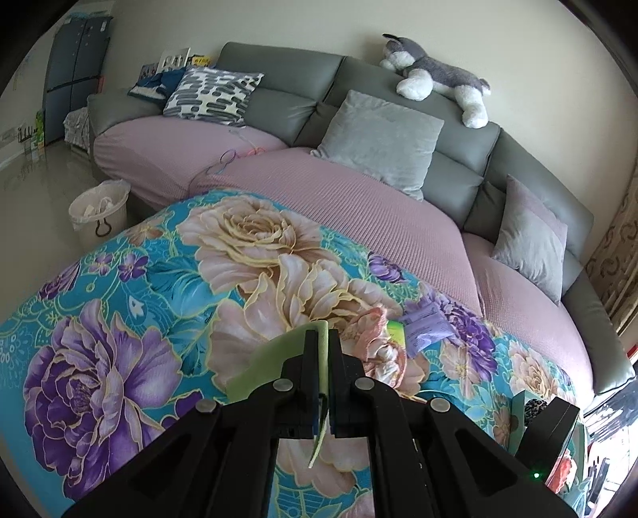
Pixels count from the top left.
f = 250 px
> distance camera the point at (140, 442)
Around 4.9 in.
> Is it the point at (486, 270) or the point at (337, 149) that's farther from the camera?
I think the point at (337, 149).
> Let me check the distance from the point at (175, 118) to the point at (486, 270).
Roughly 50.2 in in a straight line.
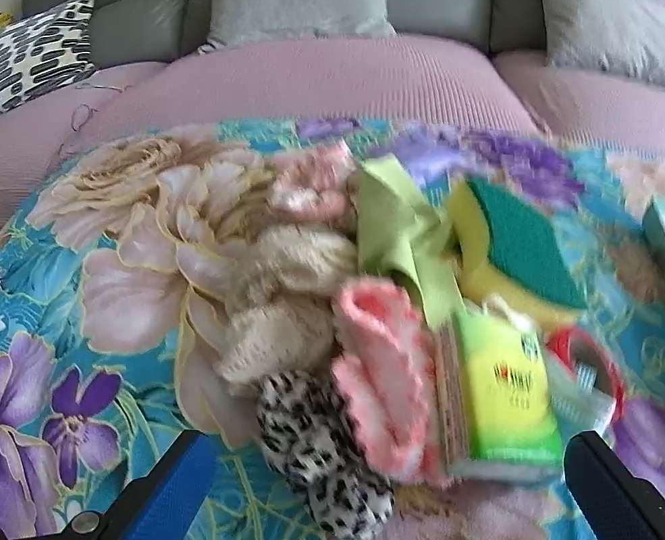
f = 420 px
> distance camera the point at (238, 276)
Around 9.1 in.
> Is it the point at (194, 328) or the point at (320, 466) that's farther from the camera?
I think the point at (194, 328).
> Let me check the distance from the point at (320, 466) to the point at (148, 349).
Roughly 5.6 in in a straight line.
